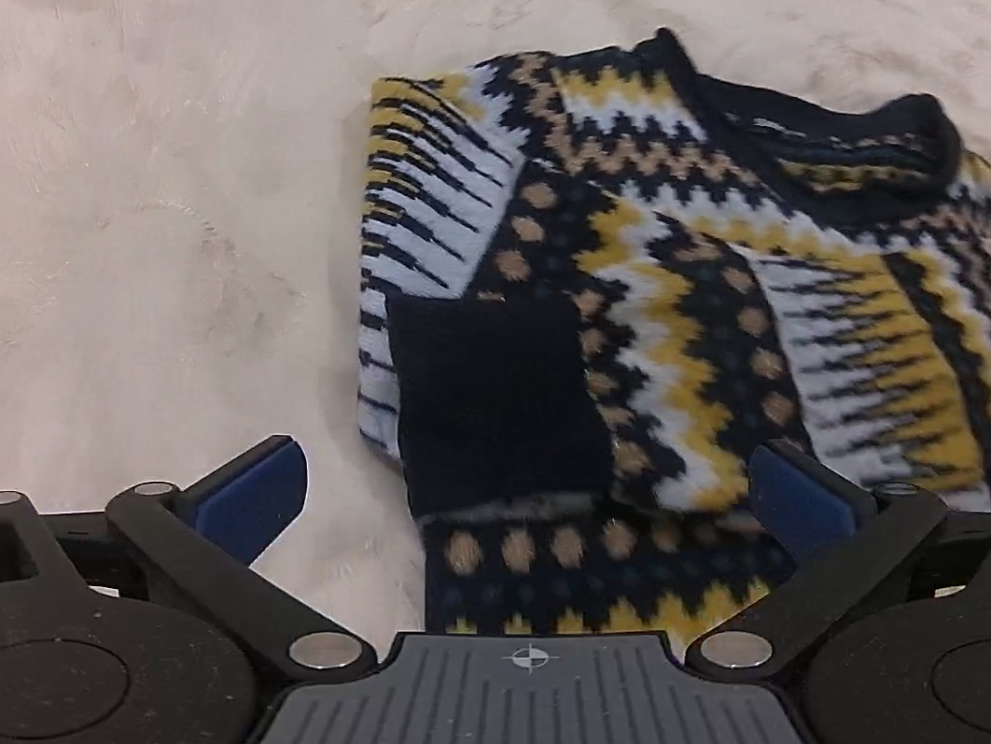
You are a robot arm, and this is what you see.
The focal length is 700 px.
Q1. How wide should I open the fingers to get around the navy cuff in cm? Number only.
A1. 6.3

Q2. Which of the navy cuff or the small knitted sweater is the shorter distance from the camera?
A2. navy cuff

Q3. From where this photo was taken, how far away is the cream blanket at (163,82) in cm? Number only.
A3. 25.3

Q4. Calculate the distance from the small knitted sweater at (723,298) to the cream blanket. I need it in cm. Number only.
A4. 25.0

